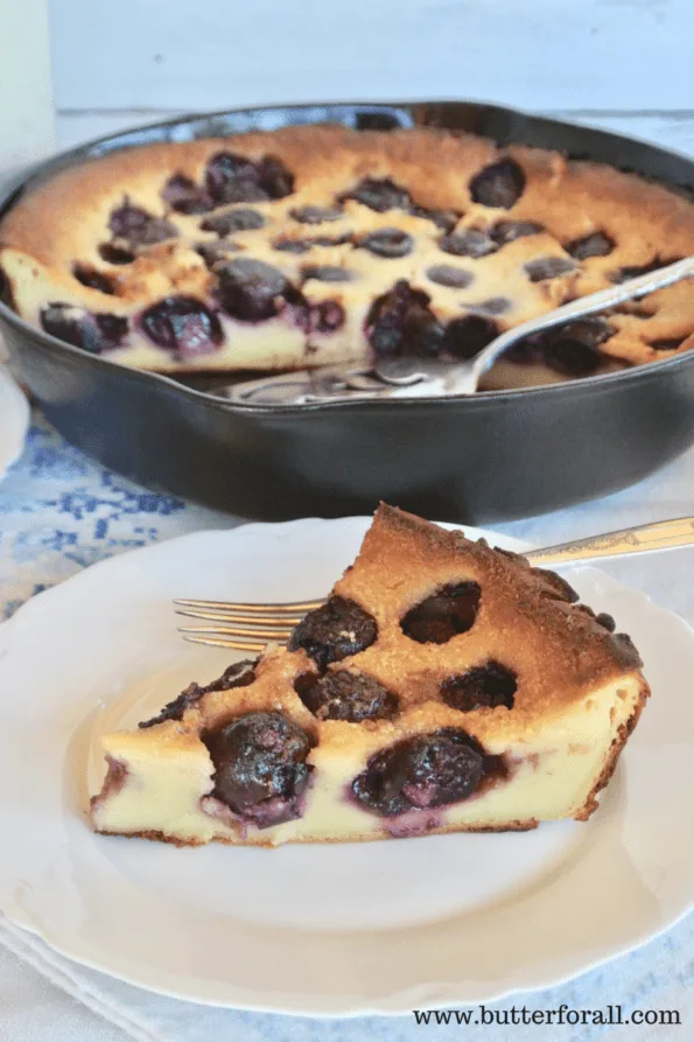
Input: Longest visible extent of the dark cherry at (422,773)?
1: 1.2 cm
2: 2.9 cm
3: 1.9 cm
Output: 2
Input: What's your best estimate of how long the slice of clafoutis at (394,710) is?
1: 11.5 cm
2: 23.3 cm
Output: 1
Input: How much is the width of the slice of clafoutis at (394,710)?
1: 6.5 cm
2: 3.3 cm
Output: 1
